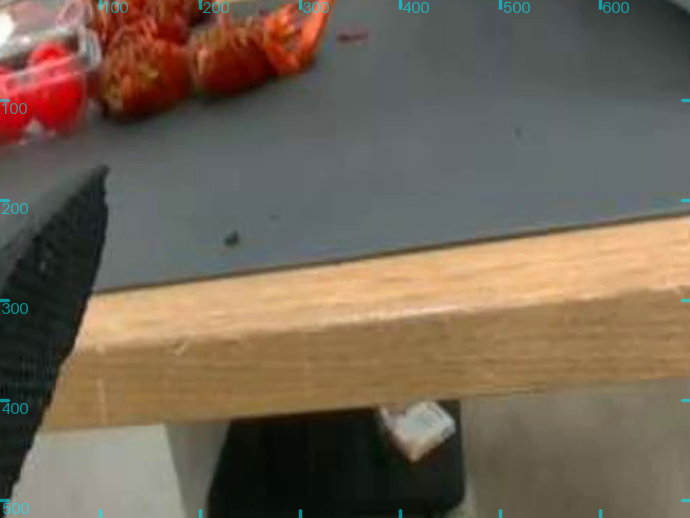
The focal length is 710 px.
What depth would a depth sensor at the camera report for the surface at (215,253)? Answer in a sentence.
Relative to the camera, the surface at (215,253) sits at a depth of 23.6 centimeters.
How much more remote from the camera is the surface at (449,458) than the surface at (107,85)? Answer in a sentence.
Taking the surface at (107,85) as the reference, the surface at (449,458) is farther away by 88.8 centimeters.
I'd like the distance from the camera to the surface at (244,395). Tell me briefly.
The surface at (244,395) sits 20.7 centimeters from the camera.
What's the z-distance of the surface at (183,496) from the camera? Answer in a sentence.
The surface at (183,496) appears at a camera distance of 119.4 centimeters.
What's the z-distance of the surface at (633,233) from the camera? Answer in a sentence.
Measured from the camera, the surface at (633,233) is 19.9 centimeters away.
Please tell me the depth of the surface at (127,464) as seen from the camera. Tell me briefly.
The surface at (127,464) sits 117.6 centimeters from the camera.
